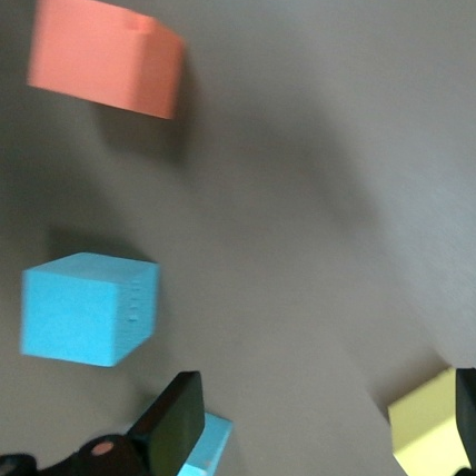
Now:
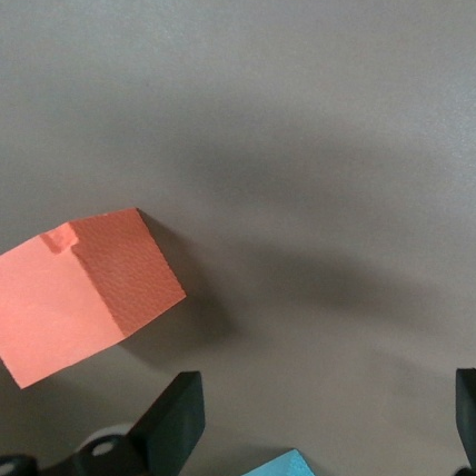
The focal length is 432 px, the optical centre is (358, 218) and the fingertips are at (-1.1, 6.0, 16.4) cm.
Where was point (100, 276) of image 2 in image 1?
[145, 64]
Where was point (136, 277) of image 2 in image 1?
[157, 82]
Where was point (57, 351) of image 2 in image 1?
[77, 82]
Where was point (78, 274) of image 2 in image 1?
[130, 50]
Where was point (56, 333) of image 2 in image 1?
[87, 71]
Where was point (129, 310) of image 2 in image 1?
[141, 97]
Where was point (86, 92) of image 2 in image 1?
out of view
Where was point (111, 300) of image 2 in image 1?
[136, 82]
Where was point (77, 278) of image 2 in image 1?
[129, 53]
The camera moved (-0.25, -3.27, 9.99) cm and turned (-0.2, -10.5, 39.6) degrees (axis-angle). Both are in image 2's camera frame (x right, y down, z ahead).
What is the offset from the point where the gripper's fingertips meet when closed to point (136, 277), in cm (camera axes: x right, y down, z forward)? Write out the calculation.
In image 1: (157, 82)
Lens distortion: small
With the camera's turn undone = (157, 82) rotated by (0.2, 10.5, -39.6) degrees = (204, 213)
Parallax in x = 204 - 136 = 68 px
Pixels from centre = 204 - 358 = -154 px
Depth = (focal length × move right - pixels from centre × move ahead) / parallax = (432 × (-0.25) - (-154) × 9.99) / 68 = (-108 - (-1538.46)) / 68 = 1430.46 / 68 = 21.0 cm
Right of the camera = (x - centre x) × depth / focal length = (136 - 358) × 21.0 / 432 = -10.8 cm
Down from the camera = (y - centre y) × depth / focal length = (277 - 218) × 21.0 / 432 = 2.9 cm
From the fingertips = (right, down, depth) - fingertips = (-10.8, 2.9, 21.0) - (-1.1, 6.0, 16.4) = (-9.7, -3.1, 4.6) cm
Would closing now pinch that exact spot? no
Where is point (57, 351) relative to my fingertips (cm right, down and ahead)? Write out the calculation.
In image 1: (77, 82)
Lens distortion: small
With the camera's turn undone = (77, 82) rotated by (0.2, 10.5, -39.6) degrees = (154, 259)
Parallax in x = 154 - 57 = 97 px
Pixels from centre = 154 - 358 = -204 px
Depth = (focal length × move right - pixels from centre × move ahead) / parallax = (432 × (-0.25) - (-204) × 9.99) / 97 = (-108 - (-2037.96)) / 97 = 1929.96 / 97 = 19.9 cm
Right of the camera ≈ -14.1 cm
Down from the camera ≈ 6.2 cm
From the fingertips = (right, down, depth) - fingertips = (-14.1, 6.2, 19.9) - (-1.1, 6.0, 16.4) = (-13.0, 0.2, 3.5) cm
Would closing now pinch that exact spot? no
